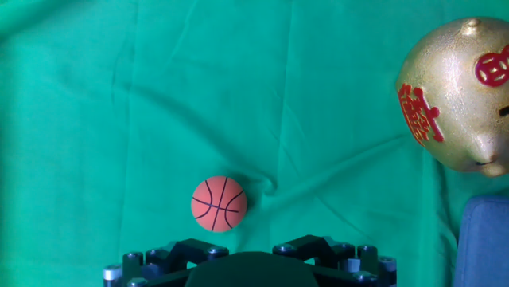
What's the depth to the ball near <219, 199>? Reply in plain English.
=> I'd say 364 mm.
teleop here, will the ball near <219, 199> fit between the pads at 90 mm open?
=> yes
